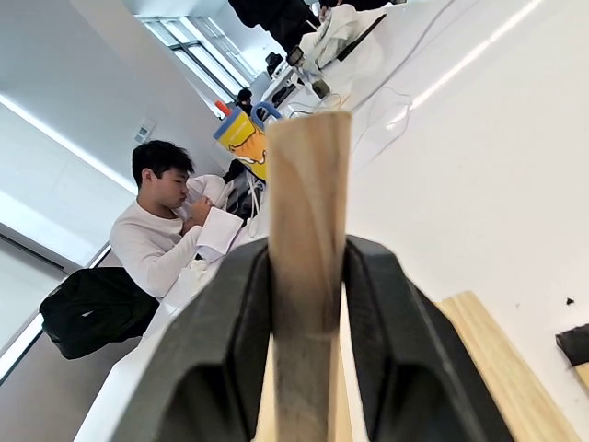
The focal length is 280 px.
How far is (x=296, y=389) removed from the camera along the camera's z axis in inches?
3.57

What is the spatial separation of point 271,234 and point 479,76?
1.481 feet

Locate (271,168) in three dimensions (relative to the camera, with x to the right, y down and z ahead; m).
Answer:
(-0.008, -0.018, 0.078)

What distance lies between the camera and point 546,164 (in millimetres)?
232

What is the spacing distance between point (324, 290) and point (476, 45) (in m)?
0.557

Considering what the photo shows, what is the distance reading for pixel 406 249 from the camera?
0.288m

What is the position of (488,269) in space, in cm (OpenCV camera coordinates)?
(14.4, 2.7, 21.4)

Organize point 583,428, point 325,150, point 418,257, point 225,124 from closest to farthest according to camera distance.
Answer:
point 325,150 < point 583,428 < point 418,257 < point 225,124

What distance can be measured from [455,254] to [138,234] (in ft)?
3.553

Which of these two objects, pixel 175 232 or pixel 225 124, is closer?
pixel 225 124

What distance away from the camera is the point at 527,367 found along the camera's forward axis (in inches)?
5.86

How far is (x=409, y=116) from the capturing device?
0.465 metres

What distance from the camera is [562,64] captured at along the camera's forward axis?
0.930ft

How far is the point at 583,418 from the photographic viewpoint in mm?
131

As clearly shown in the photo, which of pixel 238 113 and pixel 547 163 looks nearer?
pixel 547 163

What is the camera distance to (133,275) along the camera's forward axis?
0.957 meters

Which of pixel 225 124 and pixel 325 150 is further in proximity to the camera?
pixel 225 124

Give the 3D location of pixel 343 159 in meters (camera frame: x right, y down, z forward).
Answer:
(0.012, -0.020, 0.076)

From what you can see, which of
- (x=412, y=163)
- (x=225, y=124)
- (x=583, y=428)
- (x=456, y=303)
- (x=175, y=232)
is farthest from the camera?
(x=175, y=232)

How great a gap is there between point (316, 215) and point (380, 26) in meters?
1.295

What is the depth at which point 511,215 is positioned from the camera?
0.227m

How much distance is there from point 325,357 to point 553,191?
9.24 inches

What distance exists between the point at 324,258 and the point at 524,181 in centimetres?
24.6
